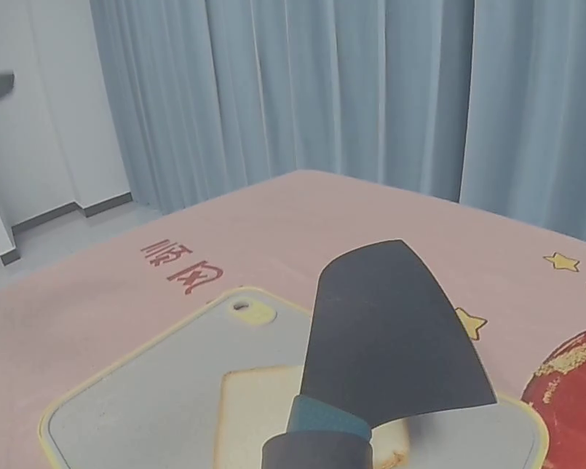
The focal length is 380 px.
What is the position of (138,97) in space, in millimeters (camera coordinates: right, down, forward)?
(-1013, -921, 2409)

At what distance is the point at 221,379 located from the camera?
0.742 feet

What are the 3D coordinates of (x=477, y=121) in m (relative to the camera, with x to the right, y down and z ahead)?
(0.420, -0.274, 0.822)

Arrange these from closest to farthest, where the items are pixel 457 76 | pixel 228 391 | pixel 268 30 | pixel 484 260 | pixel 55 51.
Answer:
pixel 228 391
pixel 484 260
pixel 457 76
pixel 268 30
pixel 55 51

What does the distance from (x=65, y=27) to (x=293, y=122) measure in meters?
2.49

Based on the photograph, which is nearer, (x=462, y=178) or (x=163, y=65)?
(x=462, y=178)

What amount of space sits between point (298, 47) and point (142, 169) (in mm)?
1961

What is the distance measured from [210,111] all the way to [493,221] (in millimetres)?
1613

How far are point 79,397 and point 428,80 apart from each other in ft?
3.25

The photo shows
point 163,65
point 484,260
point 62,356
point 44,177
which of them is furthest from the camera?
point 44,177

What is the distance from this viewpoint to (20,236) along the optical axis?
3074mm

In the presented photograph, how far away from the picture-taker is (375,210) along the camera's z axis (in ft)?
1.53

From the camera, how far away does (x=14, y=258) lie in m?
2.63

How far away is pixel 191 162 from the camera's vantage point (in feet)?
6.95

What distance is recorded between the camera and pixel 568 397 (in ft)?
0.58

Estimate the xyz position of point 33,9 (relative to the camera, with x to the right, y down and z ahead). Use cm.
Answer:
(-197.2, -179.3, 244.0)

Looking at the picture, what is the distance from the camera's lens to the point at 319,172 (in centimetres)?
64.5

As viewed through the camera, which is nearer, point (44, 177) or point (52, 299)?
point (52, 299)

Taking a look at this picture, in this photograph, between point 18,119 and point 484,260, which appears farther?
point 18,119

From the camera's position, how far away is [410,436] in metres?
0.17

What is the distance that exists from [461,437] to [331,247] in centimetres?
24.1

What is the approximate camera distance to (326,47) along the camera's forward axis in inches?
46.51

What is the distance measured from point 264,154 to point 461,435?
148.5 centimetres
